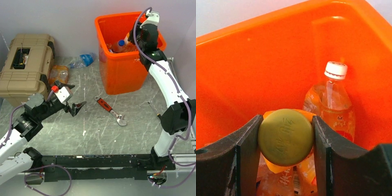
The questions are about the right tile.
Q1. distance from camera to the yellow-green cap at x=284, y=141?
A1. Roughly 11.7 cm from the viewpoint.

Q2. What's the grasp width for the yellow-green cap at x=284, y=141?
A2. Just about 3.8 cm.

